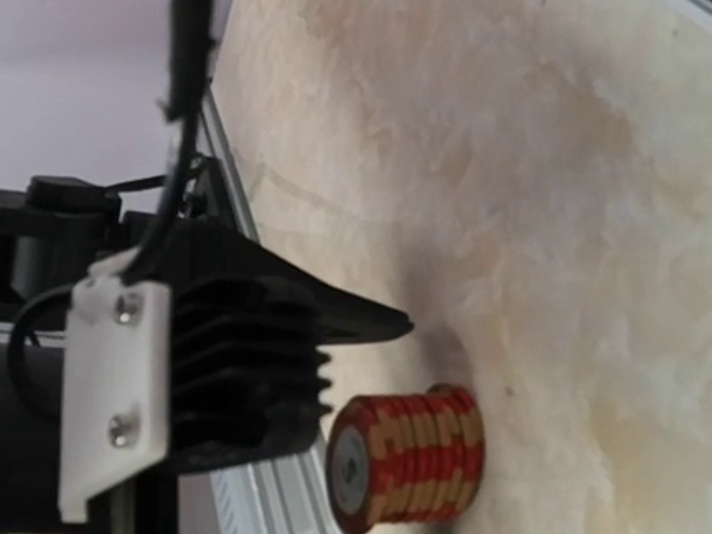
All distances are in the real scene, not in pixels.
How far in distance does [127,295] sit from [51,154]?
593mm

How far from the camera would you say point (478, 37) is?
0.27 metres

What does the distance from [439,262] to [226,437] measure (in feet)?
0.48

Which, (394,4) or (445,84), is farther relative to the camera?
(394,4)

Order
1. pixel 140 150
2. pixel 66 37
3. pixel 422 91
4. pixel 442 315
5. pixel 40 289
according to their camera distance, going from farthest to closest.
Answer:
pixel 140 150 > pixel 66 37 > pixel 40 289 > pixel 422 91 > pixel 442 315

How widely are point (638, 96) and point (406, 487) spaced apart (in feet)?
0.41

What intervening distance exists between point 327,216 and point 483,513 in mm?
177

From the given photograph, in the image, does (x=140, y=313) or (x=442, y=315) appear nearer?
(x=140, y=313)

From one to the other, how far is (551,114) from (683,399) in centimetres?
9.2

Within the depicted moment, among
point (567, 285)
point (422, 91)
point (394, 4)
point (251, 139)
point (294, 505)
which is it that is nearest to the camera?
point (567, 285)

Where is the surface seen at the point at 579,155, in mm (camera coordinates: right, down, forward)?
(59, -29, 219)

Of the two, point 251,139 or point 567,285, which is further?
point 251,139

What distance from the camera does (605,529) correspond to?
0.19 m

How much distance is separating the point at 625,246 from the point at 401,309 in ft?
0.39

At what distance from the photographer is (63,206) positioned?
0.47 meters

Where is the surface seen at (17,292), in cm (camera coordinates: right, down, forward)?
(-19.0, 1.5, 44.8)

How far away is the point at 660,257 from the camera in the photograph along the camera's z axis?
18.8 centimetres

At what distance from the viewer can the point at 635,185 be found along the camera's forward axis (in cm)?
19.8

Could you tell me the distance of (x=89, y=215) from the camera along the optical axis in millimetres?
471

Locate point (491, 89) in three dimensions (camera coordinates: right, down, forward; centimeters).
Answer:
(4.3, -5.6, 26.3)

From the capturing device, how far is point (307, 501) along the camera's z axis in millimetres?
364

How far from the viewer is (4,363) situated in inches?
8.74

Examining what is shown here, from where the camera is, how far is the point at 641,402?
0.618 ft
